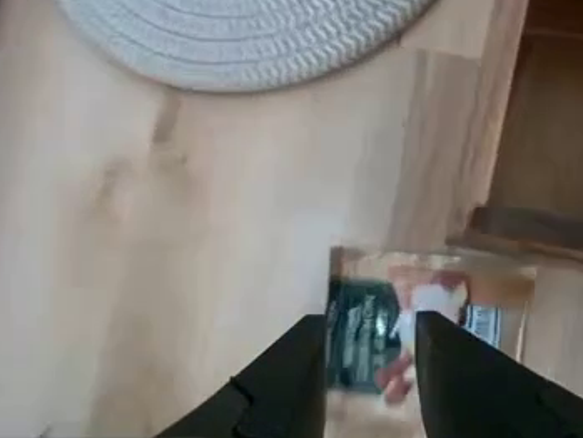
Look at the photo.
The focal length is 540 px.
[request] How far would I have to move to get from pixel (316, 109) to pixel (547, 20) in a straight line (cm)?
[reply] 8.7 centimeters
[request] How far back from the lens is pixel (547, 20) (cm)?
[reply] 18.2 centimeters
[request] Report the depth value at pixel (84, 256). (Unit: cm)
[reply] 23.3 centimeters
